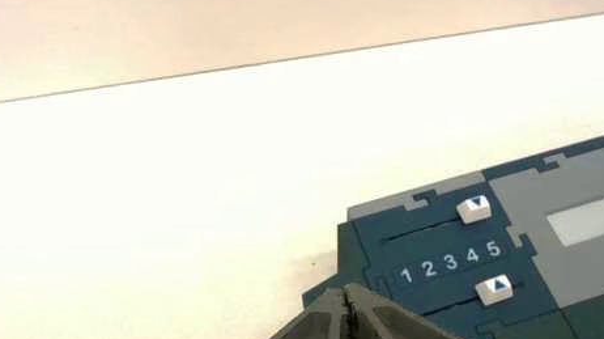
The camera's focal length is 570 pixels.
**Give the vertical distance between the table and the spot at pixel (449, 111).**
0.0 cm

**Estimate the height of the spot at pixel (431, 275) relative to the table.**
8.8 cm

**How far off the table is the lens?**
41.8 cm

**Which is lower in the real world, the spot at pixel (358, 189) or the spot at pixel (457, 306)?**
the spot at pixel (358, 189)

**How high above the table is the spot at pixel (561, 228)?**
8.7 cm

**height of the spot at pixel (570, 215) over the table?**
8.7 cm

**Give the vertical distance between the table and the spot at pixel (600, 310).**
8.8 cm

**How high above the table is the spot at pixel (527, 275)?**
8.8 cm

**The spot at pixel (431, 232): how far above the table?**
8.8 cm

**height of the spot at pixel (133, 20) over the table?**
7.7 cm

